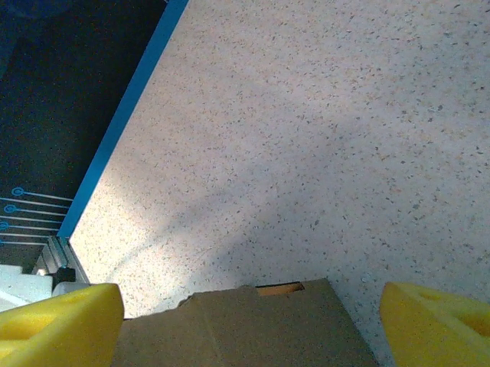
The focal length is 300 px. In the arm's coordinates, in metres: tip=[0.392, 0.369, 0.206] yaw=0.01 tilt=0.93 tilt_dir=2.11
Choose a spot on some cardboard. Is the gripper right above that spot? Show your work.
Cardboard: pixel (296, 324)
Going straight down, the gripper lands at: (381, 285)
Offset right in the image ~ -0.040 m
Offset up in the image ~ -0.024 m
Image right, in the arm's axes = (cos(yaw), sin(yaw)) = (cos(0.01), sin(0.01)) = (1.000, 0.010)
Image up, in the arm's axes = (-sin(yaw), cos(yaw)) = (-0.010, 1.000)
Move = offset right * image right + offset up * image up = -0.040 * (1.000, 0.010) + (-0.024) * (-0.010, 1.000) = (-0.040, -0.024) m
Target = tip + move = (0.392, 0.369) + (-0.040, -0.024) = (0.352, 0.345) m
Length of the move = sqrt((-0.040)**2 + (-0.024)**2) = 0.047 m
Lined up (within 0.02 m)? 0.047 >= 0.02, so no
